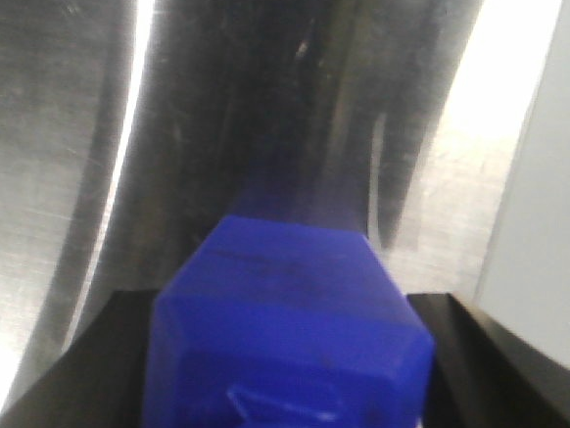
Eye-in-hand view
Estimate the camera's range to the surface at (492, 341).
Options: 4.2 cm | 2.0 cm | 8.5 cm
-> 8.5 cm
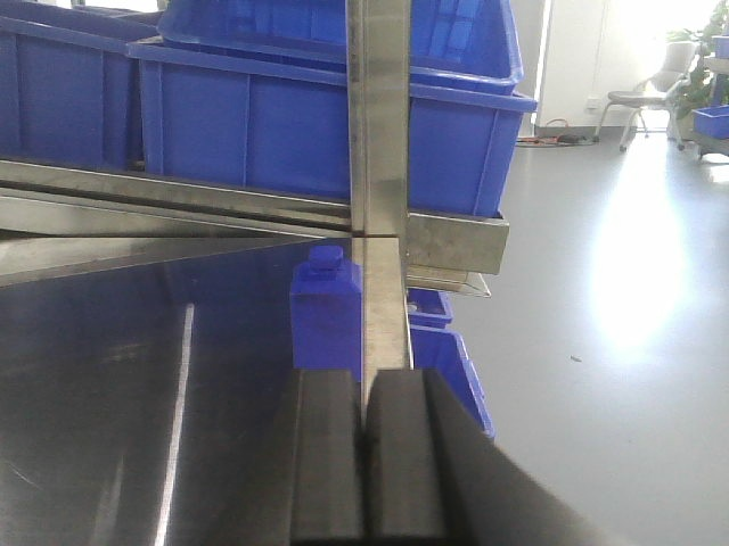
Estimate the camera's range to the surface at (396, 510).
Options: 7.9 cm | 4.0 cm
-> 7.9 cm
